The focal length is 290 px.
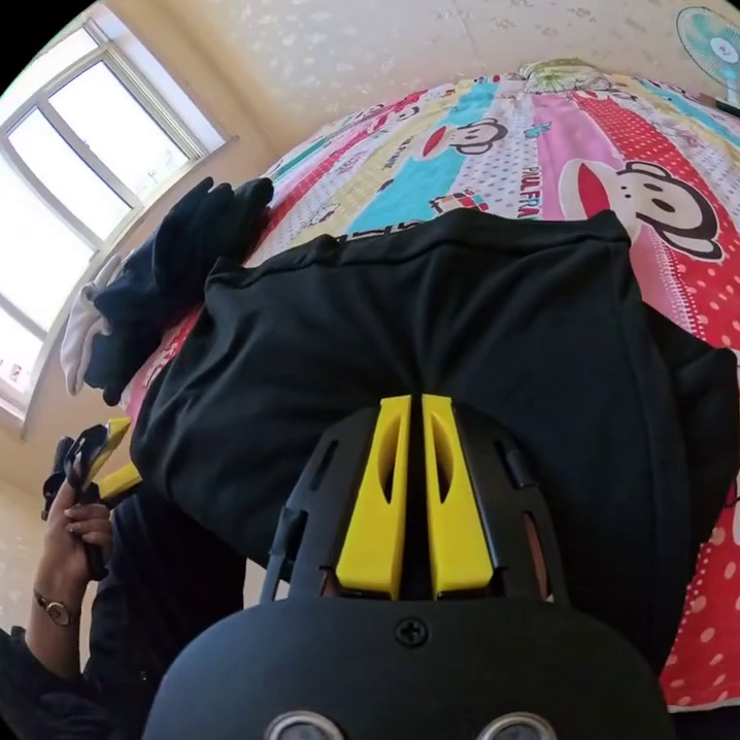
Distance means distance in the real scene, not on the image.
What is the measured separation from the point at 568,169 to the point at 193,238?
2.250 ft

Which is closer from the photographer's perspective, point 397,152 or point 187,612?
point 187,612

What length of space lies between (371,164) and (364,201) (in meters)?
0.226

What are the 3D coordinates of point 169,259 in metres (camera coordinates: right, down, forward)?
(-0.413, -0.234, 0.508)

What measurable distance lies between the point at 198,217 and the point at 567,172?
69.8cm

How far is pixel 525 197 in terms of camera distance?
0.984 feet

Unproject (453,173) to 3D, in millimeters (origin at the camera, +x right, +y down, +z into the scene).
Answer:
(125, -329, 411)

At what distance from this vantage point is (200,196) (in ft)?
1.895

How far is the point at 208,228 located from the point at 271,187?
9.91 inches

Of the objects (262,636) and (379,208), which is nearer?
(262,636)

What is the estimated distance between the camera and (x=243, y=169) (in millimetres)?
1693

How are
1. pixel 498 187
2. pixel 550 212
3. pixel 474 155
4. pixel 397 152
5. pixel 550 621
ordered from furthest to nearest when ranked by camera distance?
pixel 397 152
pixel 474 155
pixel 498 187
pixel 550 212
pixel 550 621

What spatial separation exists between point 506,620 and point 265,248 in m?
0.639

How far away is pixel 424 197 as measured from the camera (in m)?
0.391

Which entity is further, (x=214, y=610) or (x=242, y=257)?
(x=242, y=257)

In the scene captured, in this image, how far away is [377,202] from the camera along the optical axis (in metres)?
0.441

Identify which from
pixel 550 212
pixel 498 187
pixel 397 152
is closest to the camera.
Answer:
pixel 550 212

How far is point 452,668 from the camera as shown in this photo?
0.101ft

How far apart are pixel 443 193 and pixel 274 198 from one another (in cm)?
66.7

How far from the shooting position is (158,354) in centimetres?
57.1

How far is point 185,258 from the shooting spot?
20.68 inches

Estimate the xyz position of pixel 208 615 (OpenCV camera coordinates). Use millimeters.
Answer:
(-264, 354, 304)

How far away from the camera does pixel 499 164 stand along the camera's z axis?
379 millimetres
